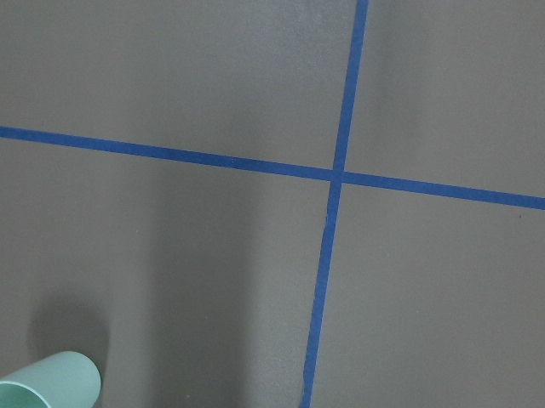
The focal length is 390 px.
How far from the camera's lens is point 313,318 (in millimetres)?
351

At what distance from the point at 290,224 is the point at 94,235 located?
6.99 inches

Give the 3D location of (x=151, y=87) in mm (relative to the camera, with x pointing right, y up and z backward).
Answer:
(-108, 102, -349)

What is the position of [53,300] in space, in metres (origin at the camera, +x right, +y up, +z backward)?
(-0.200, -0.089, -0.357)

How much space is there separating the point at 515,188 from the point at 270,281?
230mm

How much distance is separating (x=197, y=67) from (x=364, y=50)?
147 millimetres

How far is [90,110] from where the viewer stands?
35.1cm

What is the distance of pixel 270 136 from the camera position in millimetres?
347

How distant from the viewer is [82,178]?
353 mm

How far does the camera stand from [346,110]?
0.345m

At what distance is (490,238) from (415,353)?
4.77 inches

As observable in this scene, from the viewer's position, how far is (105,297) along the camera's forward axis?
356 mm

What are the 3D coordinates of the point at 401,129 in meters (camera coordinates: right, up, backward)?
(0.113, 0.064, -0.343)

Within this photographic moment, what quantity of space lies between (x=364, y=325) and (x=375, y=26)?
0.863 feet

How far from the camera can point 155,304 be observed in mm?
354

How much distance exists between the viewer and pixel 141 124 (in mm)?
350

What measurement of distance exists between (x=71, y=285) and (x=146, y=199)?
0.345 ft

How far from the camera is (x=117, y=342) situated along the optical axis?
356 mm
